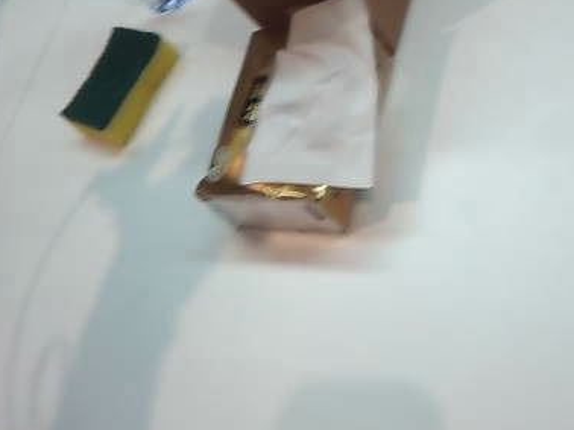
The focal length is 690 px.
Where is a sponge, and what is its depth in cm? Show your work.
Location: (110, 105)
Endpoints: (90, 134), (152, 34)
Size in pixels = sqrt((152 - 90)^2 + (134 - 34)^2) = 118 px
True size ≈ 10.6 cm
Depth = focal length * true size / size in pixels = 690 * 10.6 / 118 = 62.0 cm
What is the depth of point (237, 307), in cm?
48.0
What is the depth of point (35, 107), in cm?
73.4
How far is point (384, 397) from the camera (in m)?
0.397
